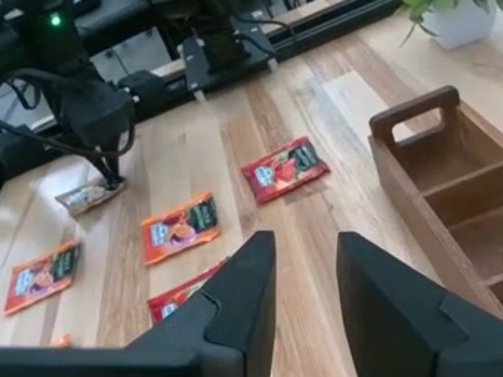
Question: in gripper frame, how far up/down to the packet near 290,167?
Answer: 4.2 in down

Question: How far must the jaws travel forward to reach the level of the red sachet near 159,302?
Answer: 8.8 in

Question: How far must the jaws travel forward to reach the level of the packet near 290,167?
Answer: 13.0 in

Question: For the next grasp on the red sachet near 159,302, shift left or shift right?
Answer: left

